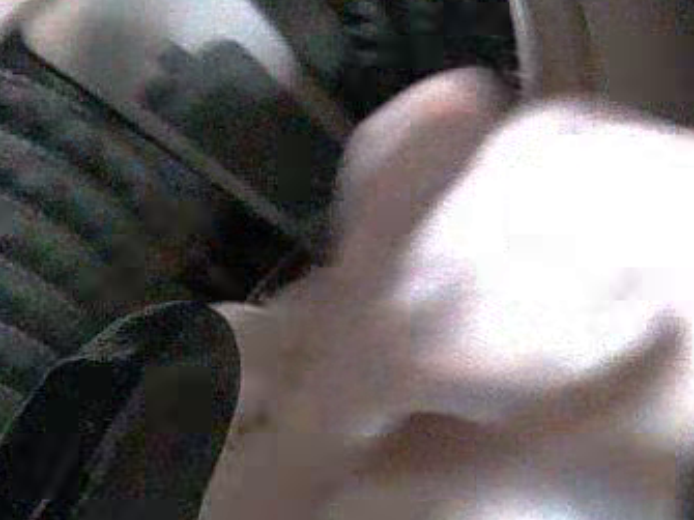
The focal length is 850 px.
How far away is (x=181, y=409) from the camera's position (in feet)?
0.280

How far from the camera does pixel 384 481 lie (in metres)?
0.097

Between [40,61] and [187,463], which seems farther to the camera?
[40,61]

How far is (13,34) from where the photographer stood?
413 mm

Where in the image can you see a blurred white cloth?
[537,394]

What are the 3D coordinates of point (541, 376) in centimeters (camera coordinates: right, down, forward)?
(2.0, 1.2, 8.6)

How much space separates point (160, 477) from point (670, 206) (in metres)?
0.057

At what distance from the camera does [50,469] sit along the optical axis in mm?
66

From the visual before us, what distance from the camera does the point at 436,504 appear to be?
3.56 inches

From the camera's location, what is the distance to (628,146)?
0.088 m

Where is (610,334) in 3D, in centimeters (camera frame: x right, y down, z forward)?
(2.7, 0.8, 8.4)

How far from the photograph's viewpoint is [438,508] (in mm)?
90

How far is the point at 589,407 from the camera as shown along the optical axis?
0.083 meters

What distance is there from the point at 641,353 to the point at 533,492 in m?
0.018

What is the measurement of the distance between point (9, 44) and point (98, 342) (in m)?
0.397

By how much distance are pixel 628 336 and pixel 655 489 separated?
1.5 centimetres

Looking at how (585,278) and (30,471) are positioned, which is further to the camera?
(585,278)
